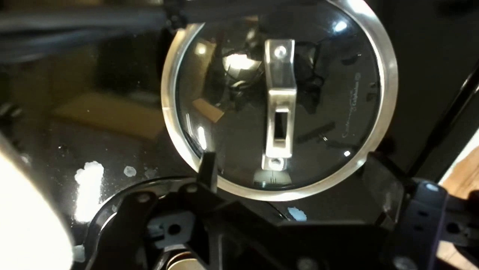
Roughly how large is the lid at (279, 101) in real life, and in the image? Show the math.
Physical span ≈ 16.1 cm
Edges: (178, 120), (381, 82)
Span in the image = √((381 - 178)² + (120 - 82)²) = 207 px
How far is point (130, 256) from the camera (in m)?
0.080
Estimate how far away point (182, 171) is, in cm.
24.9
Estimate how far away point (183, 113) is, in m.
0.224
